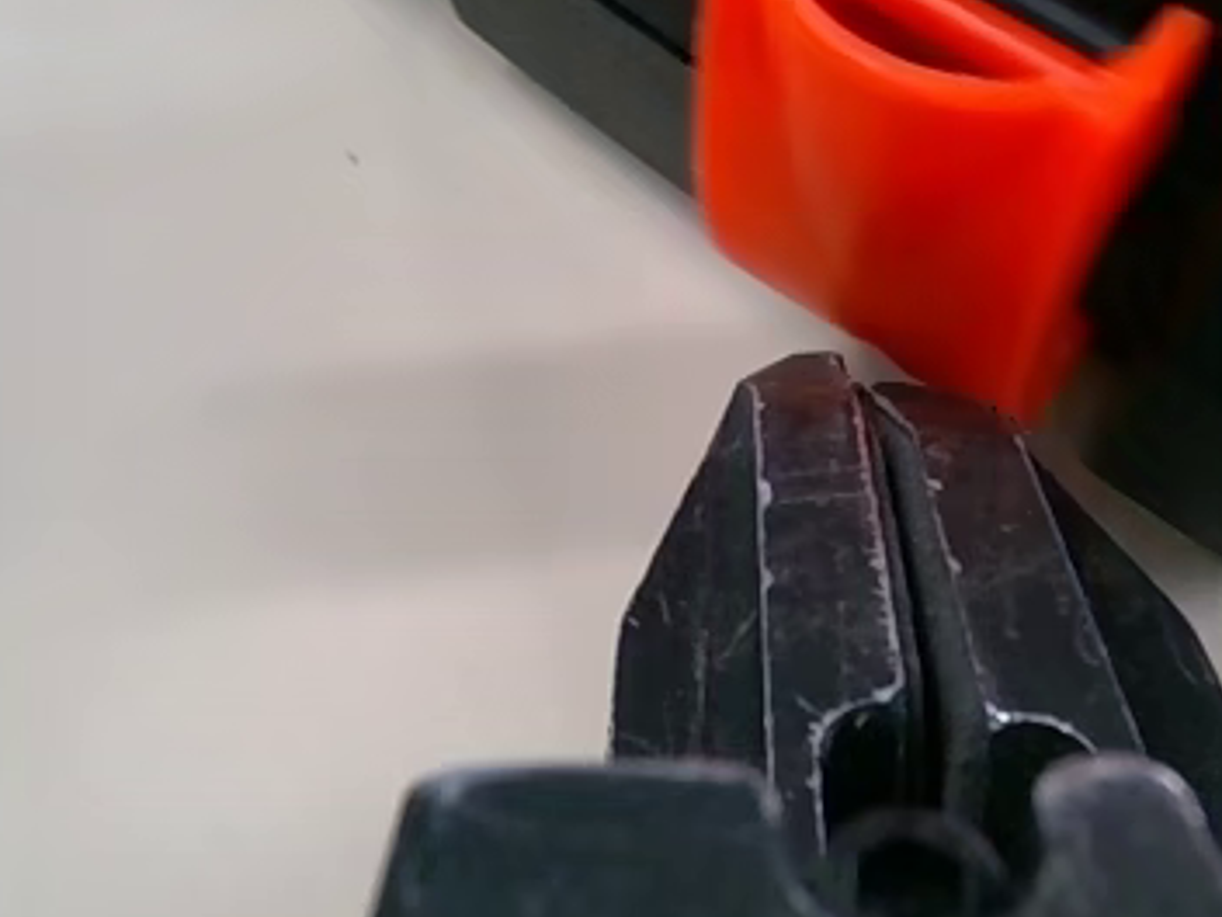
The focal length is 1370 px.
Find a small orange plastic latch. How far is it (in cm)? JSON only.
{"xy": [935, 140], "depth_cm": 7.7}
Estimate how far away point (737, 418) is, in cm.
9.0
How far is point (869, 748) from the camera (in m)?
0.063
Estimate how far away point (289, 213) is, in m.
0.139
